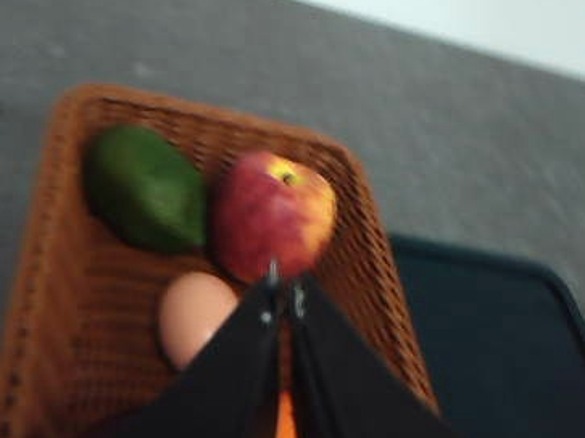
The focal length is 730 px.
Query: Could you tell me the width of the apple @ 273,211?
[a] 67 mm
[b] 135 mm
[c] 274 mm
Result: a
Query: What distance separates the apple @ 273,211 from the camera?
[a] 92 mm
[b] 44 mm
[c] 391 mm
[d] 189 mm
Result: c
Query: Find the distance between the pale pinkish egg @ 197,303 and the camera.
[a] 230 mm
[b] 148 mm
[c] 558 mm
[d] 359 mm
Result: d
